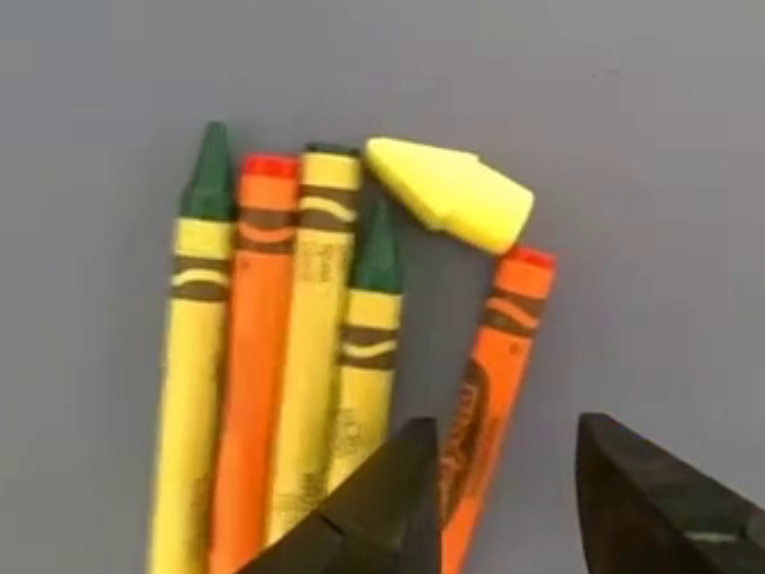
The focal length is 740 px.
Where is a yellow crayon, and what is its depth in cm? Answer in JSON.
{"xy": [206, 206], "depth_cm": 10.9}
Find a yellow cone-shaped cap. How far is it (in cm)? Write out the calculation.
Location: (470, 203)
Edges: (366, 157), (525, 220)
Size in the image = sqrt((525 - 366)^2 + (220 - 157)^2) = 171 px
True size ≈ 2.5 cm
Depth = focal length * true size / size in the image = 740 * 2.5 / 171 = 10.8 cm
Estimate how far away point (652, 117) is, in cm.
11.8
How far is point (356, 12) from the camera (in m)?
0.111
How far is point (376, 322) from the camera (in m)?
0.114
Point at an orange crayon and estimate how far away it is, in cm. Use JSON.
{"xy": [524, 267], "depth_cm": 11.5}
